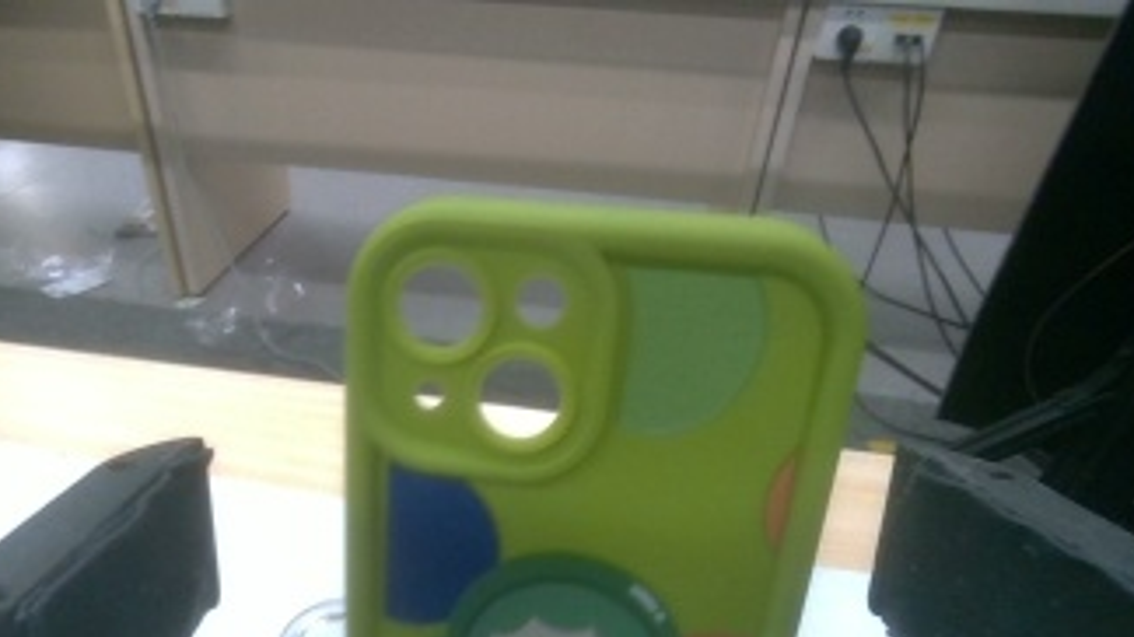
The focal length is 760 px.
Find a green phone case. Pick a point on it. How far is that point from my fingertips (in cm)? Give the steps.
Where the fingertips would meet: at (532, 465), depth: about 11.2 cm
Green phone case: at (596, 526), depth: about 12.2 cm
Forward = object depth - fingertip depth = 12.2 - 11.2 = 1.0 cm
Right of the fingertips: about 1.1 cm
Down from the fingertips: about 1.0 cm
Straight-line distance = sqrt(forward^2 + right^2 + down^2) = sqrt(1.0^2 + 1.1^2 + 1.0^2) = 1.8 cm
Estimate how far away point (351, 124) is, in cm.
145.9
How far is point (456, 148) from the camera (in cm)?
145.2
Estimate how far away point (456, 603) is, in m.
0.130
